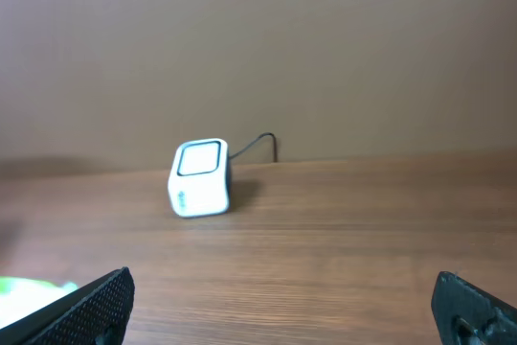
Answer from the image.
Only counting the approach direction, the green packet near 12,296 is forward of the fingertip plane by 0.172 metres.
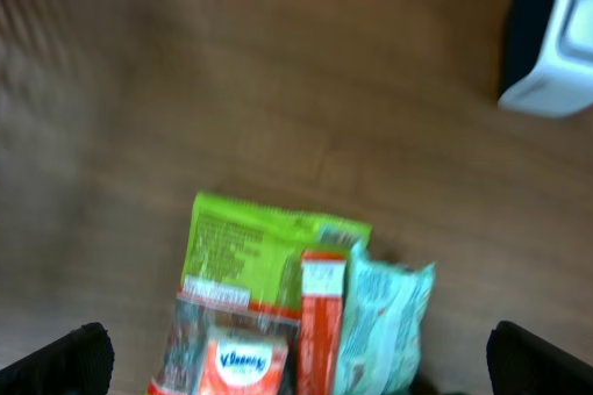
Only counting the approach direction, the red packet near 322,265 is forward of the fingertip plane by 0.164 metres.
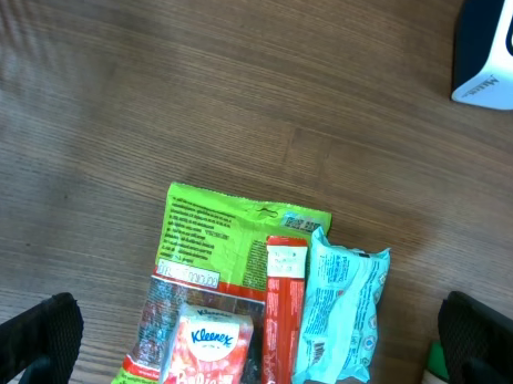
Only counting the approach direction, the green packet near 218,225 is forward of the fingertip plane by 0.172 metres.
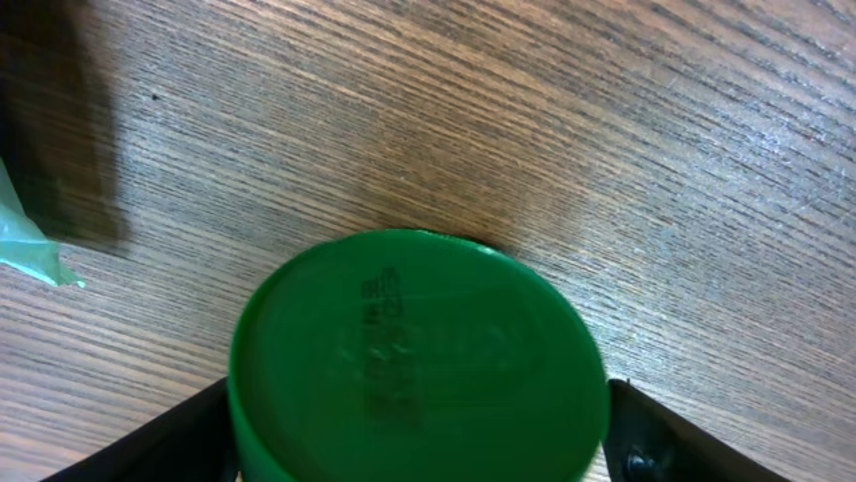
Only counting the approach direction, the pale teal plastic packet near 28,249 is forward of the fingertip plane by 0.015 metres.
